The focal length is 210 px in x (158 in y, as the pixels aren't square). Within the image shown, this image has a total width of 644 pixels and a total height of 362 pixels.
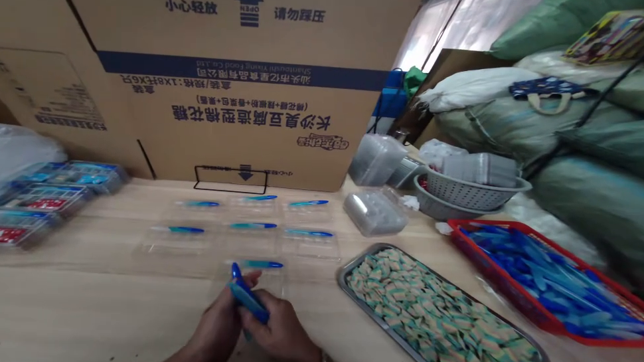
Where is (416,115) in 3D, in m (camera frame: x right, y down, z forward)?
(0.598, -0.568, 1.455)

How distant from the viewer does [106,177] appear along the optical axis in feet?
1.666

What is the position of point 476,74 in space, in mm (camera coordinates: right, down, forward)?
(783, -739, 1185)

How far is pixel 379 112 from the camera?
171.3 cm

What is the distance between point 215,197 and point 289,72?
0.509 m

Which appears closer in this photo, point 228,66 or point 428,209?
point 228,66

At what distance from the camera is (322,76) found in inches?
17.33

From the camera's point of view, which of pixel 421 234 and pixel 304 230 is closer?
pixel 304 230

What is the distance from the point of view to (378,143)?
30.63 inches

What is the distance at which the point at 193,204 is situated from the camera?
1.908 ft

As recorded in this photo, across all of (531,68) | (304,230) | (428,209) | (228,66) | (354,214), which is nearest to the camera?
(228,66)

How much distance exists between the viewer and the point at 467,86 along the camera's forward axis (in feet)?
3.765

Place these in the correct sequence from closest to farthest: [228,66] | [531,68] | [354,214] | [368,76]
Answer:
1. [228,66]
2. [368,76]
3. [354,214]
4. [531,68]

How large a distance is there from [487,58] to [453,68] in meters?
0.142

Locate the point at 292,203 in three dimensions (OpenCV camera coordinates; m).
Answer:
(-0.096, 0.092, 0.673)

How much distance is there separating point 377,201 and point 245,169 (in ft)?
1.383

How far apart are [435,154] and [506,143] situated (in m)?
0.522

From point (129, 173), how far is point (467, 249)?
1061mm

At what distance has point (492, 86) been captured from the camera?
1.080 meters

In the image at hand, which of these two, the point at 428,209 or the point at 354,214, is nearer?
the point at 354,214

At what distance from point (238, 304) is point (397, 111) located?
73.85 inches

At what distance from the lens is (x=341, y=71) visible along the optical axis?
0.437 m

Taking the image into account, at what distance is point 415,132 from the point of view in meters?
1.684
